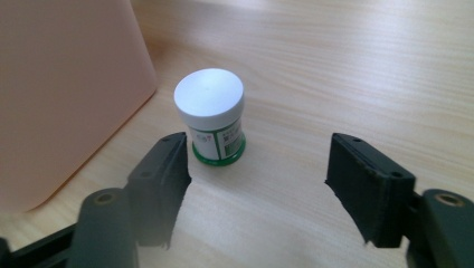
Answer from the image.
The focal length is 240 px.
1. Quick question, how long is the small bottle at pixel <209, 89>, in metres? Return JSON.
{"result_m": 0.063}
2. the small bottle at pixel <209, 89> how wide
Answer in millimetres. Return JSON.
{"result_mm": 31}
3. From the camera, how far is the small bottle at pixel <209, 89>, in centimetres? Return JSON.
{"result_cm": 13.7}
